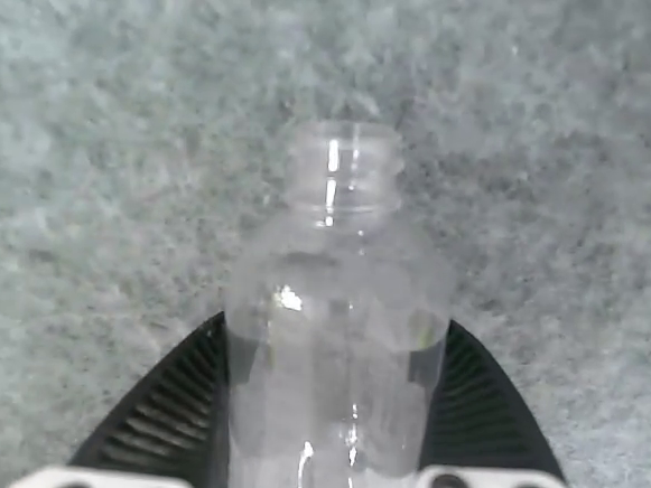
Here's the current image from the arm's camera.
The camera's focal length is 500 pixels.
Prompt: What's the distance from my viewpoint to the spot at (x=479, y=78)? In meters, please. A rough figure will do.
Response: It's about 0.10 m away.

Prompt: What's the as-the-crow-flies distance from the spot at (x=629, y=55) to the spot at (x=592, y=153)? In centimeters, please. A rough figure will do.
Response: Looks like 2 cm.

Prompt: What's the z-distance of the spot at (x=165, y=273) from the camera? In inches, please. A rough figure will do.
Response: About 5 in.

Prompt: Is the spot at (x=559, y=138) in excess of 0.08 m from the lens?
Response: Yes.

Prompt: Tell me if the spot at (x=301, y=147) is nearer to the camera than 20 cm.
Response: Yes.

